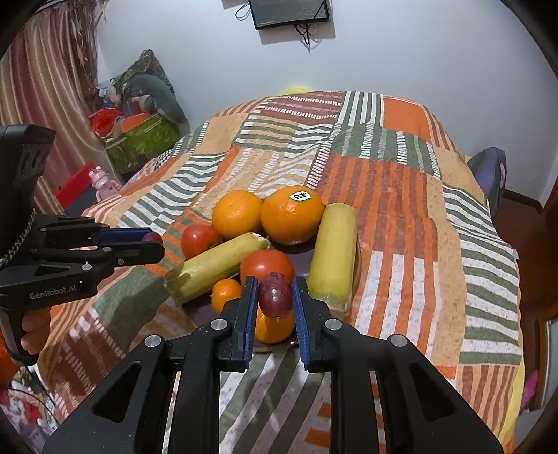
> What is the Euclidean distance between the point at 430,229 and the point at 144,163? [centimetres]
125.3 centimetres
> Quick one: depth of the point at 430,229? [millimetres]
202 millimetres
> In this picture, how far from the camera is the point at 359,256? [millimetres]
191 millimetres
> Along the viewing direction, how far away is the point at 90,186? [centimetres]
74.4 centimetres
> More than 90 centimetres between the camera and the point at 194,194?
no
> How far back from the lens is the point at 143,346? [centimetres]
6.1 centimetres
